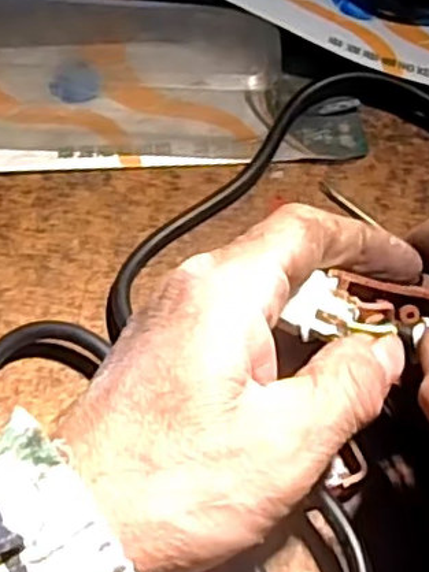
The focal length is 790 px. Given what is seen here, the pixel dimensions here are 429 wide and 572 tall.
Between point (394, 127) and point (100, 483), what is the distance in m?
0.248

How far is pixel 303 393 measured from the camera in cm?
23.0

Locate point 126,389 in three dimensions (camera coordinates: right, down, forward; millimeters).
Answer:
(-24, 28, 226)

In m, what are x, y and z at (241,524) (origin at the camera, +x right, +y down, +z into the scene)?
(0.007, 0.060, 0.215)

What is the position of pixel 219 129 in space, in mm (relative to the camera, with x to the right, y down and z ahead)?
(3, -78, 385)

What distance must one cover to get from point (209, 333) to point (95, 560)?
0.207ft

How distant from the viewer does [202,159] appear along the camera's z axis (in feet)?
1.234

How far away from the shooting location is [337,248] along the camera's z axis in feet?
0.850

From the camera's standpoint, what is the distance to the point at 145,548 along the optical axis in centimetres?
21.3

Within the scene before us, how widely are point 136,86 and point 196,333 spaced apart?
0.684ft

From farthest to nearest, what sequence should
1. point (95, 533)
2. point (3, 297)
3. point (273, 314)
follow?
point (3, 297) > point (273, 314) > point (95, 533)

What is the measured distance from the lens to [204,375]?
0.218 metres

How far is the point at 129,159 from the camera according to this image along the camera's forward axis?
1.229 ft

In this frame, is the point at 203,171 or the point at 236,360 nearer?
the point at 236,360

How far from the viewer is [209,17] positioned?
1.245 feet

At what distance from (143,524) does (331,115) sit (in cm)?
24.2

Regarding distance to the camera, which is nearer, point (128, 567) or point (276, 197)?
point (128, 567)

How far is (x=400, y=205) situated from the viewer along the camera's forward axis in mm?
366

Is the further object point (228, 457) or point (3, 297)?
point (3, 297)

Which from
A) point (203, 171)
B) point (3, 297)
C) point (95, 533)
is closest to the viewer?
point (95, 533)

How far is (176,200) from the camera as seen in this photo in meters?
0.366

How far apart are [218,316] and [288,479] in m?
0.046

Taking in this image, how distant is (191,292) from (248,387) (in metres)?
0.032
